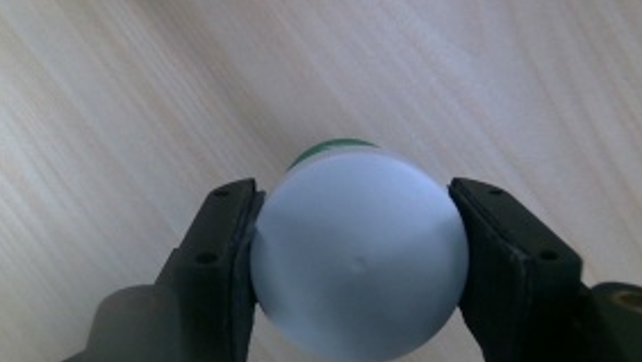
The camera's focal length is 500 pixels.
- Can you estimate how wide the white cap @ (358, 256) actually is? Use cm. Tell me briefly.
- In reality, the white cap @ (358, 256) is 3.8cm wide.
